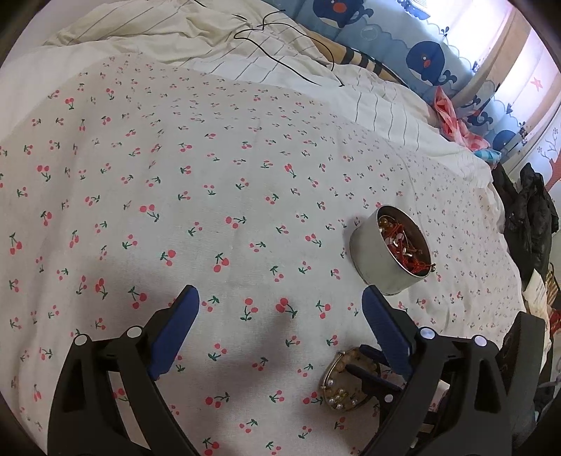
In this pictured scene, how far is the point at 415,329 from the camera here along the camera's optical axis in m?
0.069

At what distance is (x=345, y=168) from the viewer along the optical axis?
12.29 inches

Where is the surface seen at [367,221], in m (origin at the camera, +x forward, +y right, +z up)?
(0.228, 0.099, 0.008)

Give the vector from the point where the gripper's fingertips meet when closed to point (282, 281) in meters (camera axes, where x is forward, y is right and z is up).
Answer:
(0.048, 0.003, -0.009)

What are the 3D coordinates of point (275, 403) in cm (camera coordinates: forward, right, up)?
(12.6, -0.3, -13.5)

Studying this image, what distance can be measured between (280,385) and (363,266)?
0.147 m

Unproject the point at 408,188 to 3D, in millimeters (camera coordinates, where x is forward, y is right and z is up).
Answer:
(342, 238, 73)

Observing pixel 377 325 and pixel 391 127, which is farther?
pixel 391 127

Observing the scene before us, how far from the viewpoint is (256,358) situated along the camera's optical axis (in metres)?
0.140

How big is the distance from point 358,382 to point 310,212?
0.600 feet

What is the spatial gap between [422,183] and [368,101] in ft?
0.881

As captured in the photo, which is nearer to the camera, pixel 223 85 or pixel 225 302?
pixel 225 302

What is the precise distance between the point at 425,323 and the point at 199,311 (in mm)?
255

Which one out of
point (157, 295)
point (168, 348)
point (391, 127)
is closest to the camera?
point (168, 348)

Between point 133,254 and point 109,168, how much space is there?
0.106 meters

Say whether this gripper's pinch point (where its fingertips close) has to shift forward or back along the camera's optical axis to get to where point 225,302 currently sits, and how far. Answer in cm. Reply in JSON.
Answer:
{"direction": "forward", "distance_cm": 2.6}

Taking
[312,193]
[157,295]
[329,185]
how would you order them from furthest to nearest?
1. [329,185]
2. [312,193]
3. [157,295]

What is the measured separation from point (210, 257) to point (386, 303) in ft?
0.441

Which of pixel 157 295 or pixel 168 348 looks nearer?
pixel 168 348

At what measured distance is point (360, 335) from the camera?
17.6 centimetres

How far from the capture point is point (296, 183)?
9.50 inches

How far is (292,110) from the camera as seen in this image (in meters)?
0.357

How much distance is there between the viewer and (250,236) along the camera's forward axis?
190 millimetres

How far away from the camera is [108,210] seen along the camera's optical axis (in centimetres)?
15.2

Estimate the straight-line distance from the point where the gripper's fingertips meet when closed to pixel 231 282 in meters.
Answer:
0.052

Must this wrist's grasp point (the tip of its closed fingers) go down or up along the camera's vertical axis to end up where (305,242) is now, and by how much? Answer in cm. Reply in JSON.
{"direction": "up", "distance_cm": 2.2}

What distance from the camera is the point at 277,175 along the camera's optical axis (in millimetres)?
232
